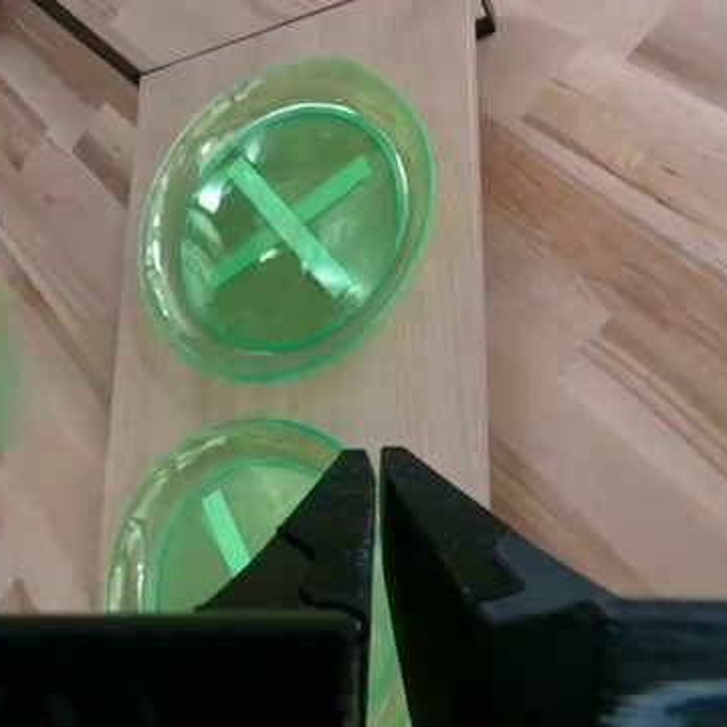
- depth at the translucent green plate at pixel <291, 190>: 12.6 in
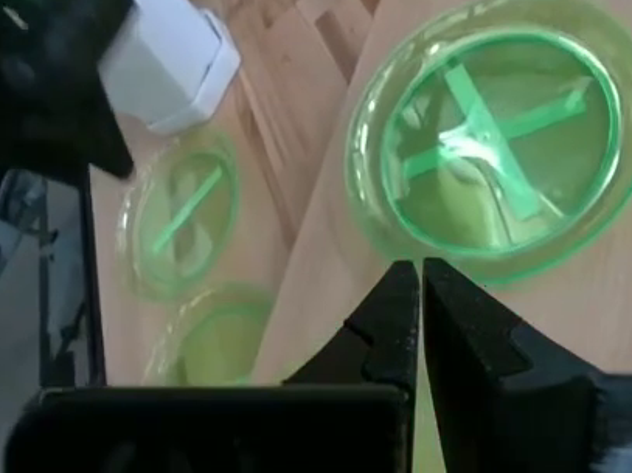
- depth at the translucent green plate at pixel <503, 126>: 10.2 in
